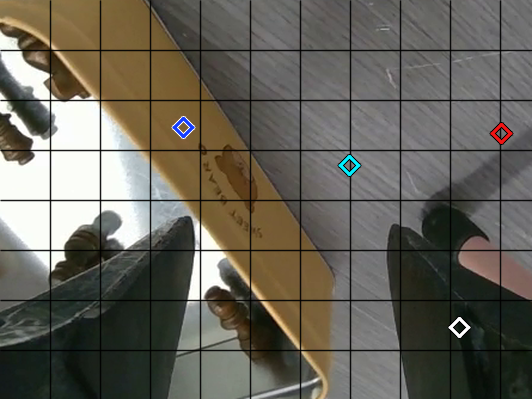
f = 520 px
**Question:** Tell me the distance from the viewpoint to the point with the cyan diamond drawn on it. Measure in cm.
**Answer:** 21.0 cm.

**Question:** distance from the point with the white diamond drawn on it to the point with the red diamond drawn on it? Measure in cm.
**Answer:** 13.4 cm.

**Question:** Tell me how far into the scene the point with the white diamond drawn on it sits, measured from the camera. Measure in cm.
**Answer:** 8.1 cm.

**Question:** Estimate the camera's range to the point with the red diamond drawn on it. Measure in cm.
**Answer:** 19.2 cm.

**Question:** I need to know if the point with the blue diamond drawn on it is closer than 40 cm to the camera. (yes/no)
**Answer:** Yes.

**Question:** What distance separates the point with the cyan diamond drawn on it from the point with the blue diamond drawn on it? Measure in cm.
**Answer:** 7.4 cm.

